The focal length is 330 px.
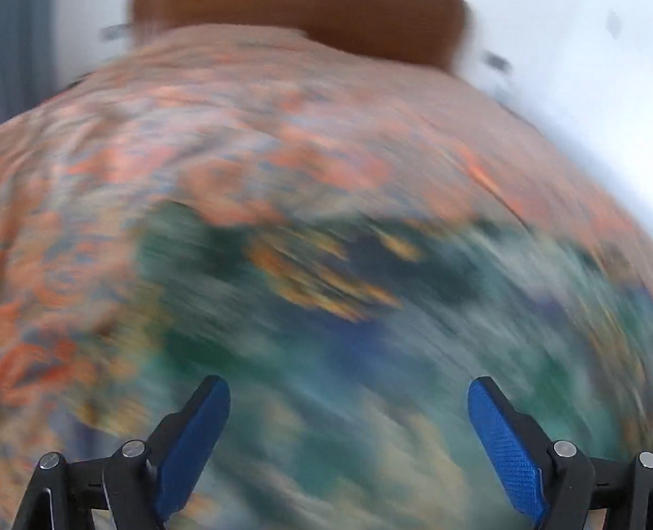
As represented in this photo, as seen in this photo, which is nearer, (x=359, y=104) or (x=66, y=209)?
(x=66, y=209)

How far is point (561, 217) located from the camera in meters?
0.471

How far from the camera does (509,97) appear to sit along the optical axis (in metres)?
1.824

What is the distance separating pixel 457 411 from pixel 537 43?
248.1 centimetres

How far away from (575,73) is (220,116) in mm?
2299

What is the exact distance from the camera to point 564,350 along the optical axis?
22.2 centimetres

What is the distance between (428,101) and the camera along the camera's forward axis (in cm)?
90.8

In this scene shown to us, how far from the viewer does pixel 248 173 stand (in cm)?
36.7

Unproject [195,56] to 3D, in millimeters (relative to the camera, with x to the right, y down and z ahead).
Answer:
(-482, -763, 964)

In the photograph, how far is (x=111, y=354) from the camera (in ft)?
0.620

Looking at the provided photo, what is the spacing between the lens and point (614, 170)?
133.4cm

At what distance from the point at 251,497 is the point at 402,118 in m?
0.767

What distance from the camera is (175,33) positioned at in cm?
104.6

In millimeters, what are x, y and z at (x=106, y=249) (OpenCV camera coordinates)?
(-202, -18, 258)

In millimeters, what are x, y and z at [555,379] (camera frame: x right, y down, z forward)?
(174, 85, 199)

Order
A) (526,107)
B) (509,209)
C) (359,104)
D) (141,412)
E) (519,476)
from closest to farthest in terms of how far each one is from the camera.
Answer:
(519,476) → (141,412) → (509,209) → (359,104) → (526,107)

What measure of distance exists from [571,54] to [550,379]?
2.473 meters

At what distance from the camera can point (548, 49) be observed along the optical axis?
5.072 feet

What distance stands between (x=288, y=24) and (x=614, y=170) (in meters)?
1.934

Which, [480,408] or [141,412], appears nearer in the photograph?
[480,408]

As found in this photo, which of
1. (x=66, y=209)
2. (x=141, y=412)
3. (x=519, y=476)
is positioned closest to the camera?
(x=519, y=476)

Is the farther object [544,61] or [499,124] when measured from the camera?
[544,61]

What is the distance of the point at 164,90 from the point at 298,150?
0.518m
